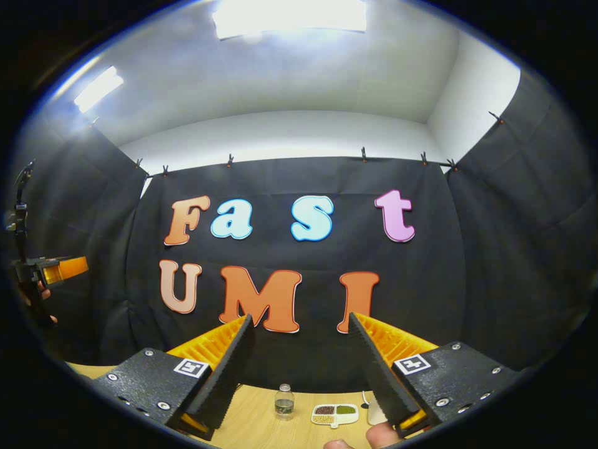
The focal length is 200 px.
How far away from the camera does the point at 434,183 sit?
0.914 metres

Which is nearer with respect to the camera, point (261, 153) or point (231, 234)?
point (231, 234)

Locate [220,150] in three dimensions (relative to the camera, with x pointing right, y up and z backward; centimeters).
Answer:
(-80.6, 86.5, -181.0)

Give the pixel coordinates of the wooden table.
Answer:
(253, 419)

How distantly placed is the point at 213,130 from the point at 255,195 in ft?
5.372

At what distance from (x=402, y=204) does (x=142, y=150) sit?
2.956 meters

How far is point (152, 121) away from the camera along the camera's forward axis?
5.659 ft

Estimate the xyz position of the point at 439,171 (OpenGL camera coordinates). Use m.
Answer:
(0.840, 0.368, -0.939)

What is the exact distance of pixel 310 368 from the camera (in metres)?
0.641

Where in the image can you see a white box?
[374, 413]

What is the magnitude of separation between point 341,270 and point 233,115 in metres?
2.344

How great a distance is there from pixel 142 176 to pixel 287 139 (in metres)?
1.397

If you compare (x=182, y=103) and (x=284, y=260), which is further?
(x=182, y=103)

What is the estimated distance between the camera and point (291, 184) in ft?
3.160

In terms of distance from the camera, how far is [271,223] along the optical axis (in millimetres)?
888

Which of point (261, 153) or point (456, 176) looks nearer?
point (456, 176)

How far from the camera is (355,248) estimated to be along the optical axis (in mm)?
800

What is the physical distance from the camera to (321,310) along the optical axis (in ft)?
2.388

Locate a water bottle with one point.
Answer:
(284, 401)

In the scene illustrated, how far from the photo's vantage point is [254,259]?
818 millimetres
